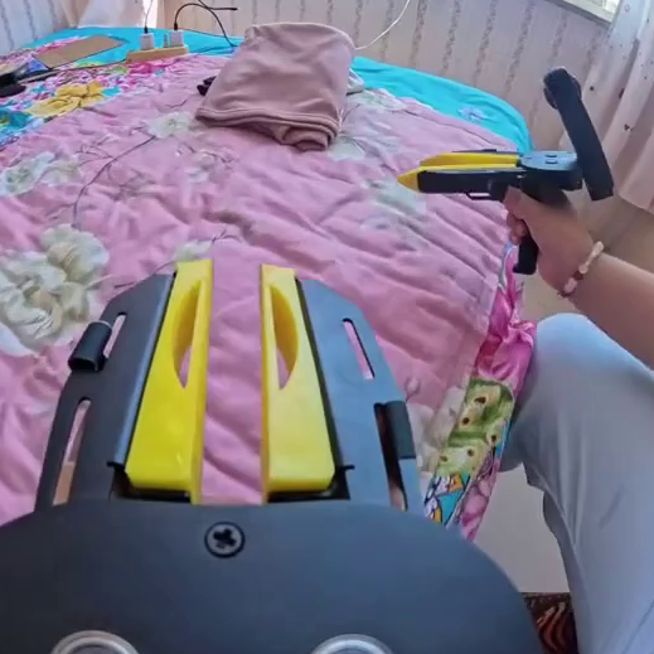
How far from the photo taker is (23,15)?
2.550 ft

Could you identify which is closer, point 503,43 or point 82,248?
point 82,248

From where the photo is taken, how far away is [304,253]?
15.41 inches

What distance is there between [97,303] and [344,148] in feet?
1.468

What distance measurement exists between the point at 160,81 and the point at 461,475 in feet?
3.153

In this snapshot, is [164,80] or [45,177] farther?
[164,80]

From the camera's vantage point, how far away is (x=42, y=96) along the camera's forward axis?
568 millimetres

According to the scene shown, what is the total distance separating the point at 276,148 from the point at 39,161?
414 millimetres

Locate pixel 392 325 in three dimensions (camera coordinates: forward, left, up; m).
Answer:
(0.362, -0.066, 0.000)

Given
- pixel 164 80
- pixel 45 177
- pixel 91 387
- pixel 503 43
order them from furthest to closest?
pixel 503 43 > pixel 164 80 > pixel 45 177 > pixel 91 387

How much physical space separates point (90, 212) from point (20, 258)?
11.4cm

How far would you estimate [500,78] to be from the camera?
1.205 m

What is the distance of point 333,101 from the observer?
549 mm

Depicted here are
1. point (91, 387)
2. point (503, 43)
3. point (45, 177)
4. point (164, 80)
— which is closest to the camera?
point (91, 387)

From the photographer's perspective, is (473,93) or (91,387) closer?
(91,387)

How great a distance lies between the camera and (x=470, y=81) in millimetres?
1260

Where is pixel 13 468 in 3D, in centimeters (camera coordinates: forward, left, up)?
(21.7, 25.7, -13.9)

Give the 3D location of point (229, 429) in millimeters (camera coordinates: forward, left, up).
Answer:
(277, 75, -84)

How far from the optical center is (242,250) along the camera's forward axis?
38.4 cm

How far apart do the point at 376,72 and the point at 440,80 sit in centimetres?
18.3

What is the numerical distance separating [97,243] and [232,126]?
0.338m

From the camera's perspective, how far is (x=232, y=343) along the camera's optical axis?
32.0cm

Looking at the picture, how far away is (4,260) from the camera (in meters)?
0.318
